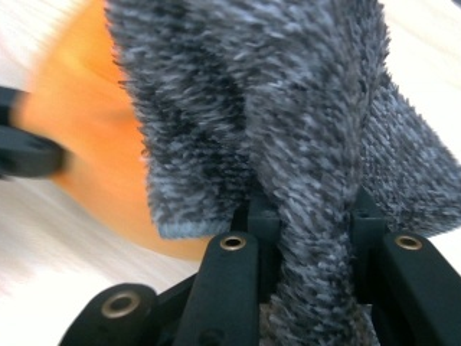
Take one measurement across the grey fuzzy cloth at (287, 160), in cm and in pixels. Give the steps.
Physical size ≈ 8.9 cm
Endpoints: (149, 192), (431, 129)
Apparent size = √((431 - 149)² + (192 - 129)²) = 289 px
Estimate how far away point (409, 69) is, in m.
0.231
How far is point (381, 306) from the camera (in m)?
0.074
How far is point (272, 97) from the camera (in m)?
0.071
